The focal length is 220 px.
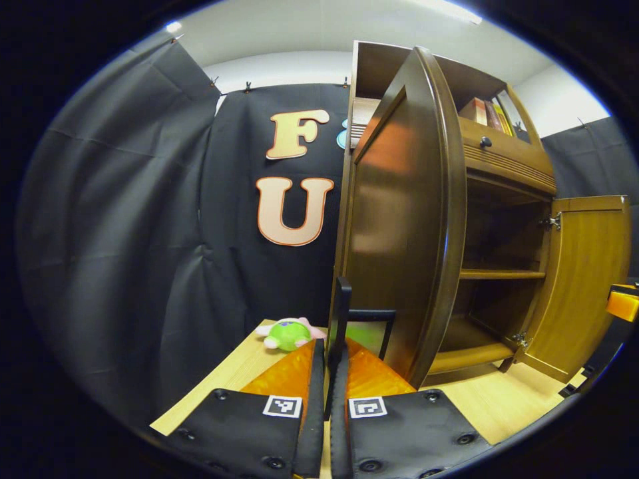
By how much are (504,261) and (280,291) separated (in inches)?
36.38

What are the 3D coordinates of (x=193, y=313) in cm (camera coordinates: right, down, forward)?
(-52.5, 33.9, 72.1)

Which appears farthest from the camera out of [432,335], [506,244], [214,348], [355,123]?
[214,348]

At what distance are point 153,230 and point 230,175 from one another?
1.483 ft

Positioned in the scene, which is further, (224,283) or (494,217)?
(224,283)

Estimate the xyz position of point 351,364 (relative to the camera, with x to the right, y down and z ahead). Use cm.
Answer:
(1.6, 7.7, 9.6)

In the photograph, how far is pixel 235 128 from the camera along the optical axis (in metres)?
0.871

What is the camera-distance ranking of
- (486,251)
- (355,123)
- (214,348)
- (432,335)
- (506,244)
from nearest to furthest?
1. (432,335)
2. (355,123)
3. (506,244)
4. (486,251)
5. (214,348)

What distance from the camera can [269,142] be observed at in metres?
0.885

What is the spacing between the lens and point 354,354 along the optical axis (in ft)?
0.359

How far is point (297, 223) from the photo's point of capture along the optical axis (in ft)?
2.890

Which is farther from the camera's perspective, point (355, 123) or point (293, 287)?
point (293, 287)

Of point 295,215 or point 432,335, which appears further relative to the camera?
point 295,215

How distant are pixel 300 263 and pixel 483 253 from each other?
759 mm

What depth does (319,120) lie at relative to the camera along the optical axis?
87.1 cm

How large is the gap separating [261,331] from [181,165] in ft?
2.544

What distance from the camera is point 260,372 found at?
1.479 ft

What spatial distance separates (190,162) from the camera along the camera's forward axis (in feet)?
2.386

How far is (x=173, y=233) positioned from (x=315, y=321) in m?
0.768

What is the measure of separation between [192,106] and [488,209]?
4.376ft

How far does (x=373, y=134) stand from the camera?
25.5cm

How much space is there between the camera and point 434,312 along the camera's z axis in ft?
0.339

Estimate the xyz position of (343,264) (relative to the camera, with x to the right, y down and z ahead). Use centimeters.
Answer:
(4.1, 4.9, 36.5)
